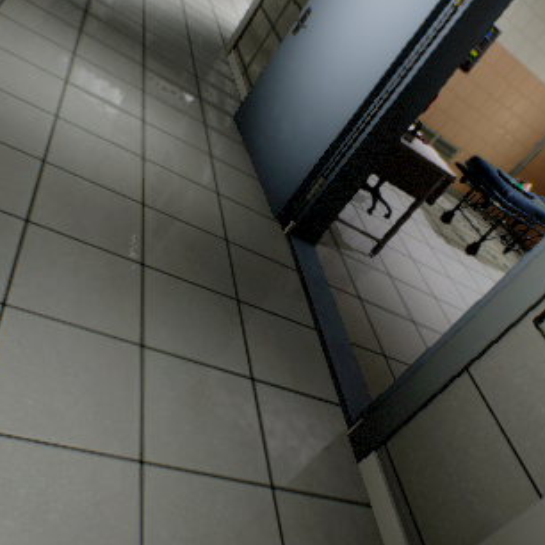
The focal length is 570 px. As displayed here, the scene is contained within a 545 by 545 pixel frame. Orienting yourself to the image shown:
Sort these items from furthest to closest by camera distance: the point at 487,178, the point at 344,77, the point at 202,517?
the point at 487,178 > the point at 344,77 > the point at 202,517

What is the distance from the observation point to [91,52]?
4057 millimetres

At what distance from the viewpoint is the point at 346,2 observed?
378cm

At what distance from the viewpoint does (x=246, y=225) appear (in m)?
3.47

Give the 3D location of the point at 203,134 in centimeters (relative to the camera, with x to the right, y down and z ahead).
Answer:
(-49, -101, 416)

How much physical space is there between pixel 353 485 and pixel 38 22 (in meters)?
3.56

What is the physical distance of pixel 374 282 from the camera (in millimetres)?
3998

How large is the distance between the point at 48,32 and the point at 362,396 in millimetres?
3135

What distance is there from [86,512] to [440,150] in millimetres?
6938

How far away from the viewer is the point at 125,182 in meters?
3.01

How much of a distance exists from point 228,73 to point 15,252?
4.14m

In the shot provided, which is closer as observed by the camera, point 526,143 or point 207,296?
point 207,296

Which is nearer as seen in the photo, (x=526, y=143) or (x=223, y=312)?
(x=223, y=312)

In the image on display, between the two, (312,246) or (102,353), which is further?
(312,246)

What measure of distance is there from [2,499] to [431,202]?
11.1 ft

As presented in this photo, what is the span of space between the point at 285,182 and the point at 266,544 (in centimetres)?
238

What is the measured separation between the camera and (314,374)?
2.72 m

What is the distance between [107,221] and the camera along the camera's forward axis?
105 inches

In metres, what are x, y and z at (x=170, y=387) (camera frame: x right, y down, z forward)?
(-0.37, 0.42, 2.12)

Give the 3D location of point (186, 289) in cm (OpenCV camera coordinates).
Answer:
(-39, 7, 263)

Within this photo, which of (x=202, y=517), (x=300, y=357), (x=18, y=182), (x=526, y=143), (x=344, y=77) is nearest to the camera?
(x=202, y=517)

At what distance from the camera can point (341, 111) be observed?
3.45 m

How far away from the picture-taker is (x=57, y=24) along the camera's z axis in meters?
4.08
